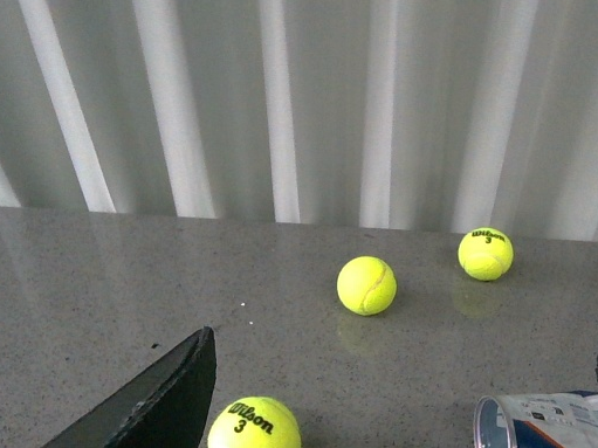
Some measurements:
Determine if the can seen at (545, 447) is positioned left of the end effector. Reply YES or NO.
NO
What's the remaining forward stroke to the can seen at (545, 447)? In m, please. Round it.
0.12 metres
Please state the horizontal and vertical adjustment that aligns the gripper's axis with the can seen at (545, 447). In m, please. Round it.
right by 0.11 metres, down by 0.20 metres
